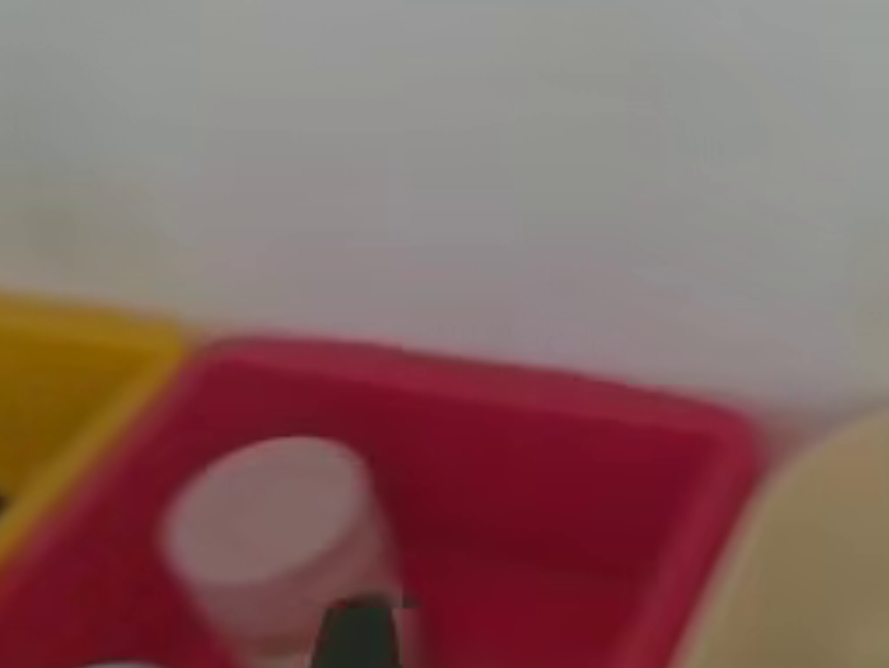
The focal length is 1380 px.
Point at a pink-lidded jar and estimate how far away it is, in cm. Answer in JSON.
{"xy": [271, 536], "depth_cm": 33.2}
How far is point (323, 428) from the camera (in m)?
0.41
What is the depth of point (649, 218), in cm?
34.6
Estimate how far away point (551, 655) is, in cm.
38.9
